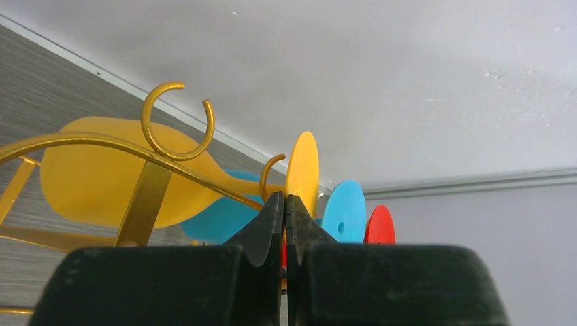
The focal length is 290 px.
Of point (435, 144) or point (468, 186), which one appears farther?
point (468, 186)

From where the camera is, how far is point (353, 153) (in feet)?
2.201

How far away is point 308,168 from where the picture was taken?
0.176 meters

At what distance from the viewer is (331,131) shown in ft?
1.915

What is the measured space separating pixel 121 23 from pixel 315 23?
238mm

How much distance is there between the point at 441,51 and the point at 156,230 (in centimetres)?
47.7

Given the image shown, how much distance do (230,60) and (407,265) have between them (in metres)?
0.421

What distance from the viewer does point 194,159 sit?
0.164 m

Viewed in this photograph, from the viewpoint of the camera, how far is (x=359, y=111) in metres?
0.510

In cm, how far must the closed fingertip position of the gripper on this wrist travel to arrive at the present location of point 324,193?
76.1

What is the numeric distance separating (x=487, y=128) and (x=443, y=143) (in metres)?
0.085

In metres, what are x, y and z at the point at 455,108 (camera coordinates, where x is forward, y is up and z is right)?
(0.477, 0.091, 0.273)

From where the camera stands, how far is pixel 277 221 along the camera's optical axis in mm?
104

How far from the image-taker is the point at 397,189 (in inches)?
34.19

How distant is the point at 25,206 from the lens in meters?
0.337

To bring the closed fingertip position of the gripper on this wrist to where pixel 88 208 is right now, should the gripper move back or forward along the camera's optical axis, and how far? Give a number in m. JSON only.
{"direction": "forward", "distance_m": 0.030}

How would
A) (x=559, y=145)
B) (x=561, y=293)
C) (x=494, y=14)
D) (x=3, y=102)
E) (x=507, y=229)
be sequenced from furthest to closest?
(x=507, y=229), (x=561, y=293), (x=559, y=145), (x=3, y=102), (x=494, y=14)

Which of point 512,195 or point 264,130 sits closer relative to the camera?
point 264,130

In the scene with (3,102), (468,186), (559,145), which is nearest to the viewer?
(3,102)

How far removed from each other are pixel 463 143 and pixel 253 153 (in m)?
0.440

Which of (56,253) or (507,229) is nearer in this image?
(56,253)

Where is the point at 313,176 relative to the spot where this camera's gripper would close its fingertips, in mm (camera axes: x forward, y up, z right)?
(34, 11, 19)

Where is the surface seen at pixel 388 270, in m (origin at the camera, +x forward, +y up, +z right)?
(0.033, -0.012, 0.011)

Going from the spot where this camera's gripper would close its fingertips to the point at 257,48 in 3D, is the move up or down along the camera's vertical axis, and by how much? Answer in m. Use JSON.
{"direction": "up", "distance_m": 0.171}

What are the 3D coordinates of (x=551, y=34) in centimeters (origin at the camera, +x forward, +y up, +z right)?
(33.0, 14.7, 29.8)

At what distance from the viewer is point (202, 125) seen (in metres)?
0.561

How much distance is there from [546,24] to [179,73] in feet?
1.523
